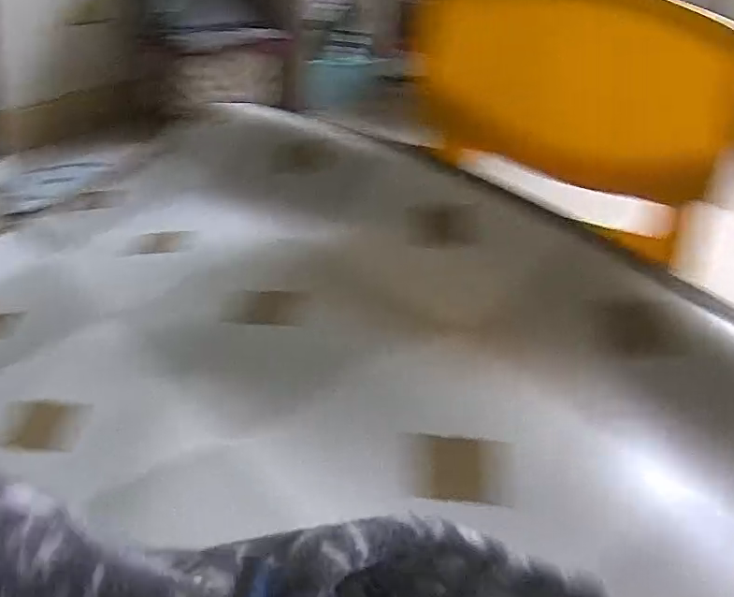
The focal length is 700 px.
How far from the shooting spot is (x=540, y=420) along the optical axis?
381 mm

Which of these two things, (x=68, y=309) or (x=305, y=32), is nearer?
(x=68, y=309)

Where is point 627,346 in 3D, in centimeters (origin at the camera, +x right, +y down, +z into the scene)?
(16.6, 2.6, 42.2)

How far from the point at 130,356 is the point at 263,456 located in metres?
0.143

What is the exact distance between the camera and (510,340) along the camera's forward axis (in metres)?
0.442

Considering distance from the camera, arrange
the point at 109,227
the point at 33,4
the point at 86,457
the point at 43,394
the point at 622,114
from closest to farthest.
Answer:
the point at 86,457
the point at 43,394
the point at 622,114
the point at 109,227
the point at 33,4

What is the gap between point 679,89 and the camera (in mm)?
485

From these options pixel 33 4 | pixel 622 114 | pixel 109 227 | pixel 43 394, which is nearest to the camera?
pixel 43 394

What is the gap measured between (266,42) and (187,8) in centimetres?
22.1

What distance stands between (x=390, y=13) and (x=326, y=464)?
1.923 meters

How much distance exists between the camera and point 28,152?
5.375 ft

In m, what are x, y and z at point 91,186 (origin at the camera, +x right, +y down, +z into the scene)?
(-0.321, -0.141, 0.776)

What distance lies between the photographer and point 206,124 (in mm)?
779

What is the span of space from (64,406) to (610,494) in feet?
1.068

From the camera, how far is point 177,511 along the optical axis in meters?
0.322

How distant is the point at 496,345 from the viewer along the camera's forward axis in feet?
1.438

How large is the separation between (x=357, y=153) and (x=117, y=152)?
1131 mm

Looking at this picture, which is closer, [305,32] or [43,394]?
[43,394]

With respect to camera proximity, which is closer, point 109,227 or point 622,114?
point 622,114

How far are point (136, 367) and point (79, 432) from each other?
6.6 cm

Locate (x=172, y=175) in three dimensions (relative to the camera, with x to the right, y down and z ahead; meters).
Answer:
(-0.209, -0.139, 0.740)

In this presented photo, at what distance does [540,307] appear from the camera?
465 mm

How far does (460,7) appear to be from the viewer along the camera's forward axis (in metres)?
0.569
